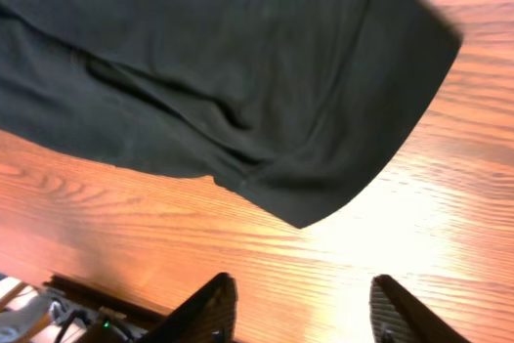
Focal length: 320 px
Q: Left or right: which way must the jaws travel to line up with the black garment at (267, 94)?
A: Left.
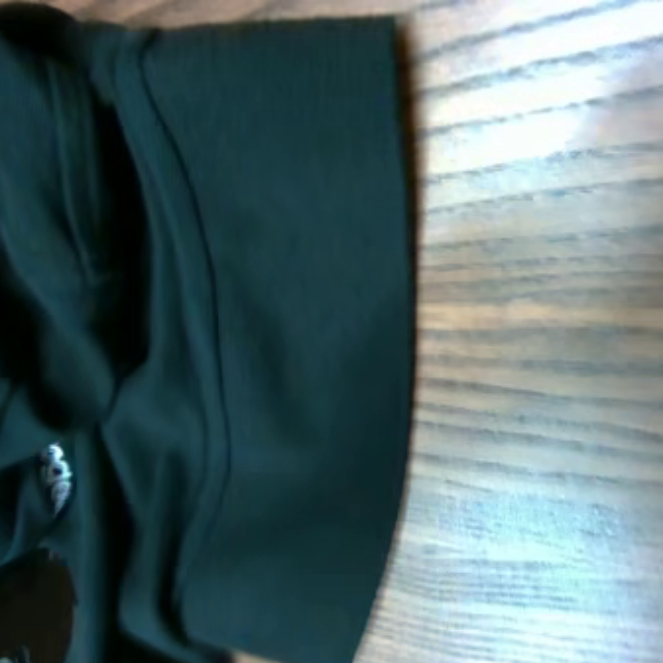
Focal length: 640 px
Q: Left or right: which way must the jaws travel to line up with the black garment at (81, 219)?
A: Left.
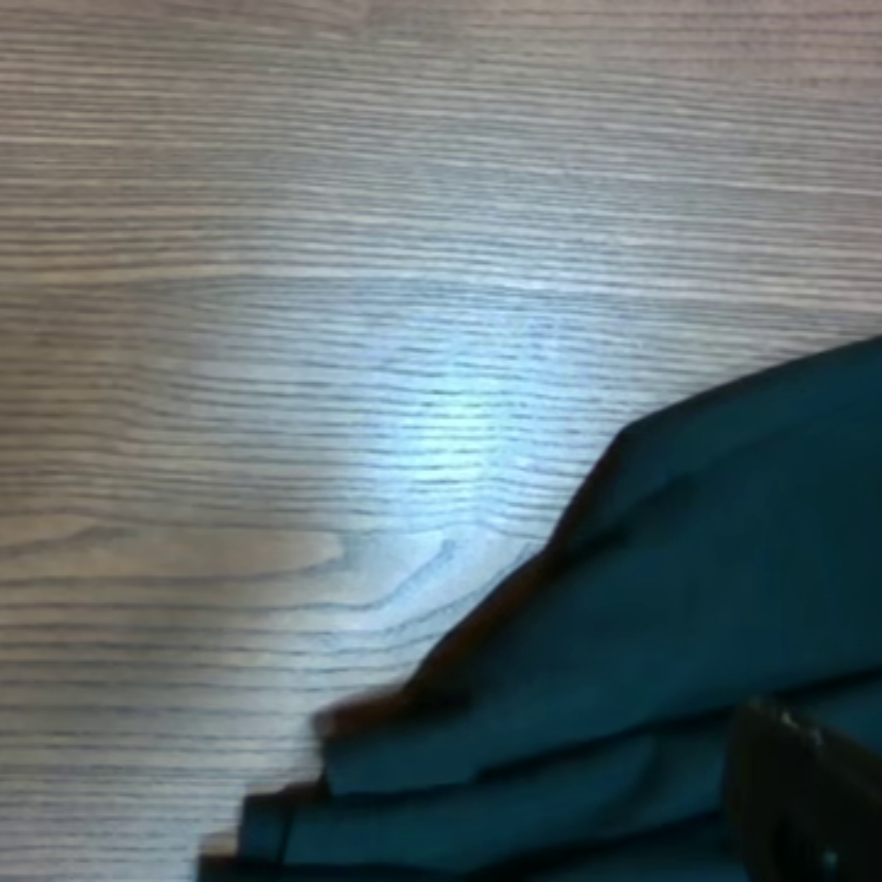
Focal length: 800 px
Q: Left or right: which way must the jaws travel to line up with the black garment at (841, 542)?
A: Right.
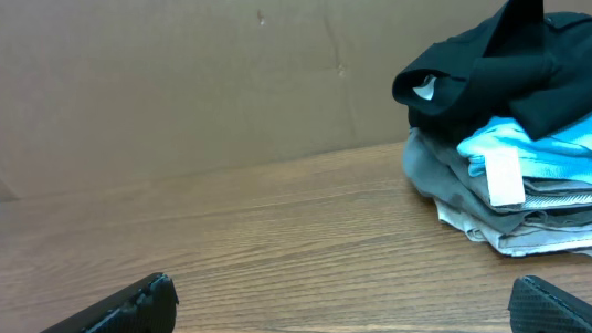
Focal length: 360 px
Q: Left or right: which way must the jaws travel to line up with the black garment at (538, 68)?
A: Right.
